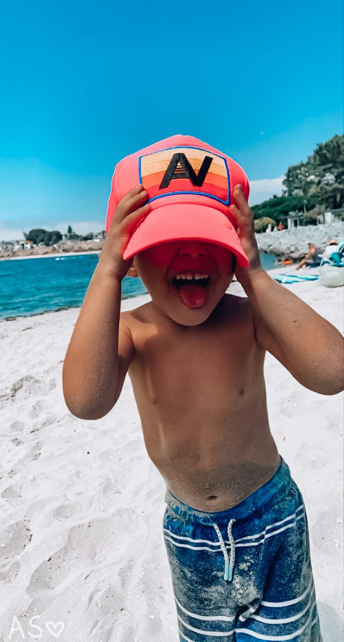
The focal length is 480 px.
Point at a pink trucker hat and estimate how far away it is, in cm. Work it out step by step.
Location: (182, 195)
Opposite edges: (113, 174), (234, 219)
Size in pixels = √((234 - 113)² + (219 - 174)²) = 129 px
Real size ≈ 16.5 cm
Distance from the camera = focal length × real size / size in pixels = 480 × 16.5 / 129 = 61.4 cm
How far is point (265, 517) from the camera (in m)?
0.727
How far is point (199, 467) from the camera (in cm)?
74.0
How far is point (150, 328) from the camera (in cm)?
74.7
